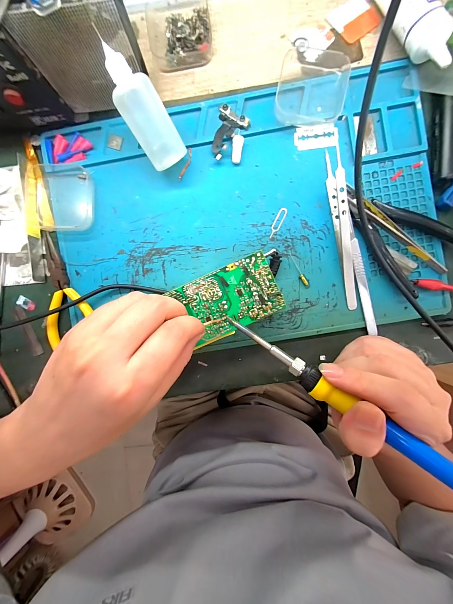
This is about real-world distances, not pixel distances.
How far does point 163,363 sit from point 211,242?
0.463 feet

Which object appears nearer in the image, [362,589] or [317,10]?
[362,589]

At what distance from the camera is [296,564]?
0.19m

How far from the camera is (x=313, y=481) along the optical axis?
0.948 ft

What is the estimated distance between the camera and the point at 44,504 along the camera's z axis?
3.110 feet

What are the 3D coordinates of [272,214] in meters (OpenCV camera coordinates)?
(0.046, -0.088, 0.237)

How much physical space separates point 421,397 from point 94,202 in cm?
32.1

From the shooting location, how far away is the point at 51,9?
6.00 inches

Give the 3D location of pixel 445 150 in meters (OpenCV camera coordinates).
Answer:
(0.205, -0.142, 0.219)

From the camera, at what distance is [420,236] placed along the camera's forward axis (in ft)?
0.76

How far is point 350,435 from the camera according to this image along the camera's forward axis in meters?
0.15

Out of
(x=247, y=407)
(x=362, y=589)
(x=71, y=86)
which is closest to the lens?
(x=362, y=589)

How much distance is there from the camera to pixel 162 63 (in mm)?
242

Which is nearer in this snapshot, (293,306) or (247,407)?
(293,306)

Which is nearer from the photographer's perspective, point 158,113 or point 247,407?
point 158,113

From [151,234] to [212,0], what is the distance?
24.7cm

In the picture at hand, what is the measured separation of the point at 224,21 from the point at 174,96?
0.295 ft

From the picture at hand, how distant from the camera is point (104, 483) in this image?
1.01 m

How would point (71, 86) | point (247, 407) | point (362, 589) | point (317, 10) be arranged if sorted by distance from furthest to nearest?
point (247, 407)
point (317, 10)
point (71, 86)
point (362, 589)

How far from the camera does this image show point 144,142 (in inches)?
8.25

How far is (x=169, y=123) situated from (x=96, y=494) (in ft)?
4.49

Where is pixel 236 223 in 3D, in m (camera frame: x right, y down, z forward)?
(0.010, -0.080, 0.239)
